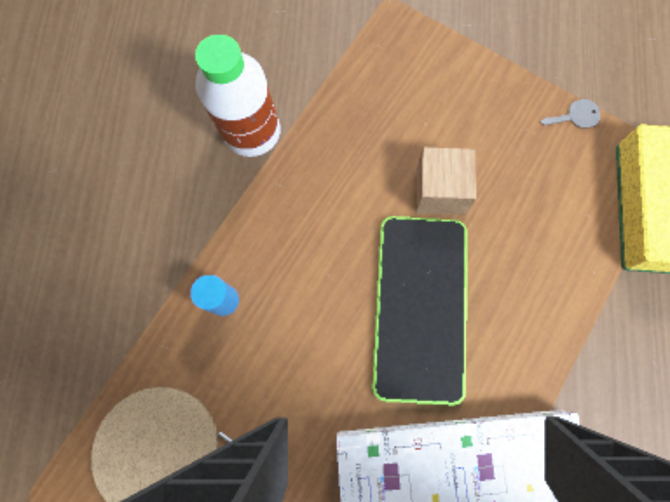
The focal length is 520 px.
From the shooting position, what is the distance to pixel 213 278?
387mm

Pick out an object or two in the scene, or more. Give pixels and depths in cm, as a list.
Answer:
- bottle [236,96]: 37.3 cm
- book [449,478]: 35.3 cm
- key [578,115]: 44.7 cm
- cylinder [215,295]: 38.4 cm
- cube [445,180]: 39.7 cm
- coaster [149,440]: 39.9 cm

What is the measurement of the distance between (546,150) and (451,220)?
112mm

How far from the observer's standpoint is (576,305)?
411mm

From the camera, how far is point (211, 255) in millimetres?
435

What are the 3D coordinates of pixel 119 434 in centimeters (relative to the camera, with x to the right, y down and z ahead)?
(-16.1, 13.9, 40.1)

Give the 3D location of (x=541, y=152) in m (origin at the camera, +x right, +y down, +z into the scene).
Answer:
(0.183, -0.087, 0.444)

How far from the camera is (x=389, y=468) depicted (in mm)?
357

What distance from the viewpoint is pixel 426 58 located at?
1.543ft

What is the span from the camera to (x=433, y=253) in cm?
41.8

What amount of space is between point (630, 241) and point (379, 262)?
20.4 centimetres

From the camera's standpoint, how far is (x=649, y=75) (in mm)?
457

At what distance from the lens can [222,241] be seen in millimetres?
438
